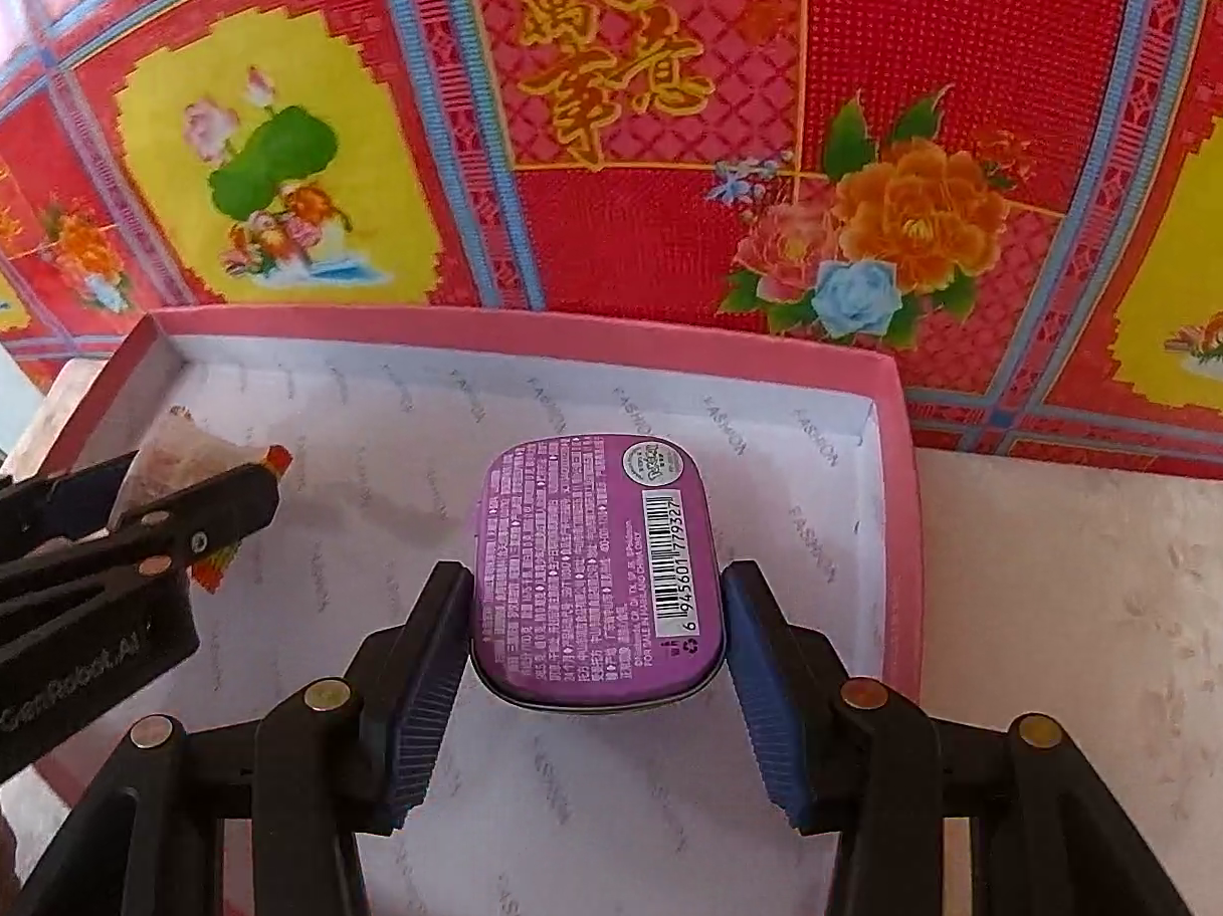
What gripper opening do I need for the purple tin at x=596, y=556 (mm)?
about 46 mm
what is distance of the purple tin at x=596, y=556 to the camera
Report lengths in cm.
about 11.5 cm
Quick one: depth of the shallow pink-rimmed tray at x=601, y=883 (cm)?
about 10.7 cm
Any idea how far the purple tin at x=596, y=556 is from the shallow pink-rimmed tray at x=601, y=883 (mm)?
about 76 mm
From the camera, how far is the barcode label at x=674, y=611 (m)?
about 0.108 m
